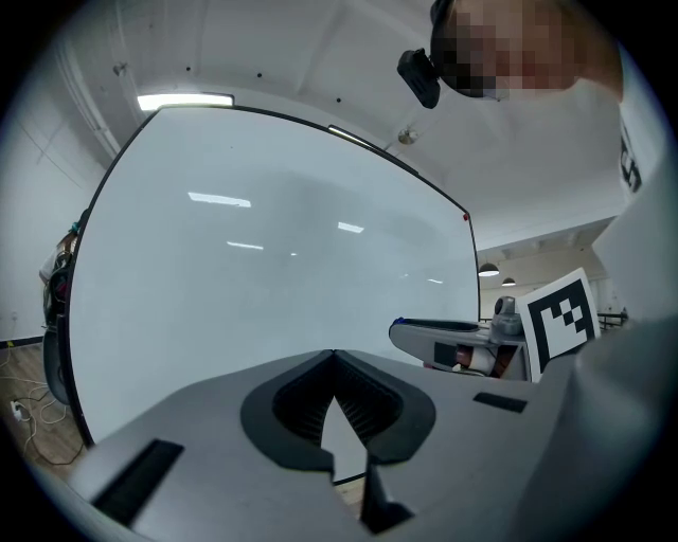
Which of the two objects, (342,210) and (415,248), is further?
(415,248)

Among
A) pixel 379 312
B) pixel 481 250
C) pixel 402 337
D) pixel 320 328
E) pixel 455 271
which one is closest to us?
pixel 402 337

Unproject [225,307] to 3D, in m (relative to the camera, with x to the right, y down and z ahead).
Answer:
(-0.168, 0.054, 0.205)

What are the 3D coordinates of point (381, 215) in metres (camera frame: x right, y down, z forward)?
(0.101, -0.130, 0.353)

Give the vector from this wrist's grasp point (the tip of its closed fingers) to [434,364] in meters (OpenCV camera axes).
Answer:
(0.083, 0.035, 0.014)

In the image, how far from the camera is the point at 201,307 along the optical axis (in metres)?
0.191

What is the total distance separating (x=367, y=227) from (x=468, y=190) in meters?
2.869

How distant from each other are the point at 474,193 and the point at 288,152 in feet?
9.510

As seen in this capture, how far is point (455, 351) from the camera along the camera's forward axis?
0.110m

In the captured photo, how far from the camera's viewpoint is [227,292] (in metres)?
0.210

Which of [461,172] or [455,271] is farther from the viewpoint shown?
[461,172]

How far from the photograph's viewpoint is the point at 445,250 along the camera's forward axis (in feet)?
1.458

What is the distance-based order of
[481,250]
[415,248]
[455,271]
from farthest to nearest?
[481,250]
[455,271]
[415,248]

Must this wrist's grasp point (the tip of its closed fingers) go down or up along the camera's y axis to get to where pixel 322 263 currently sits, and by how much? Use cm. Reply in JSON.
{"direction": "up", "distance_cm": 6.7}

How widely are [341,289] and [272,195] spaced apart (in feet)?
0.693

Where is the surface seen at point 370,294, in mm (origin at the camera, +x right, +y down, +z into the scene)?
(62, 47, 306)

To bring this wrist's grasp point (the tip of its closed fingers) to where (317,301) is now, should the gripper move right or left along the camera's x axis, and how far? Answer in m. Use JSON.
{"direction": "left", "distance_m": 0.044}

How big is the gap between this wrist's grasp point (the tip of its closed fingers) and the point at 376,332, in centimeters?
21.3

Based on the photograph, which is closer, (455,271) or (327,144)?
(327,144)

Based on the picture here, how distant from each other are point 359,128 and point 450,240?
2.207 m

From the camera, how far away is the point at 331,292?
10.83 inches

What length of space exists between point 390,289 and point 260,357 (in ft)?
0.897

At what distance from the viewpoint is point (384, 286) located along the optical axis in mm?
323

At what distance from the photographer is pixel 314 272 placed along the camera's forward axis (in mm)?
269

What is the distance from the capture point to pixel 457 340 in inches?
4.31

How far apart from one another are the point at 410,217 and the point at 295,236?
309mm

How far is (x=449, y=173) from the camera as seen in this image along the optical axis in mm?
2153
